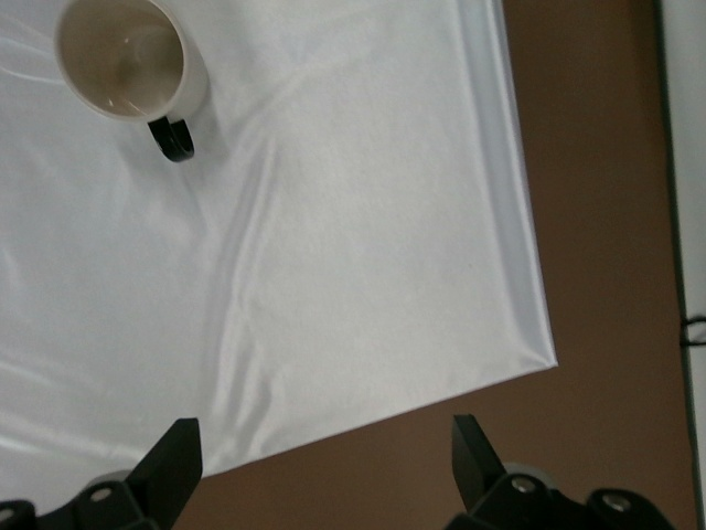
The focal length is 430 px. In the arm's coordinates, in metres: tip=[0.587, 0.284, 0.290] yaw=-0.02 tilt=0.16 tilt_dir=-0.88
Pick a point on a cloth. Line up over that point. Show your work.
Cloth: pixel (332, 254)
Where the gripper would land: (313, 258)
Gap right in the picture ≈ 0.021 m
Gap up in the picture ≈ 0.002 m
Picture right, in the arm's axes = (cos(yaw), sin(yaw)) = (cos(-0.02), sin(-0.02)) = (1.000, -0.020)
Picture up, in the arm's axes = (-sin(yaw), cos(yaw)) = (0.020, 1.000)
Move = gap right * picture right + gap up * picture up = 0.021 * (1.000, -0.020) + 0.002 * (0.020, 1.000) = (0.021, 0.002) m
Goal = tip + move = (0.587, 0.284) + (0.021, 0.002) = (0.608, 0.286) m
Distance to move = sqrt(0.021^2 + 0.002^2) = 0.021 m
Lined up already (within 0.02 m)? 0.021 >= 0.02, so no
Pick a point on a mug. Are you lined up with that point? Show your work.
Mug: pixel (127, 61)
Where the gripper would land: (313, 258)
Gap right in the picture ≈ -0.160 m
Gap up in the picture ≈ 0.190 m
Picture right, in the arm's axes = (cos(yaw), sin(yaw)) = (cos(-0.02), sin(-0.02)) = (1.000, -0.020)
Picture up, in the arm's axes = (-sin(yaw), cos(yaw)) = (0.020, 1.000)
Move = gap right * picture right + gap up * picture up = -0.160 * (1.000, -0.020) + 0.190 * (0.020, 1.000) = (-0.156, 0.193) m
Goal = tip + move = (0.587, 0.284) + (-0.156, 0.193) = (0.431, 0.477) m
Distance to move = sqrt((-0.156)^2 + 0.193^2) = 0.248 m
Lined up (within 0.02 m)? 0.248 >= 0.02, so no
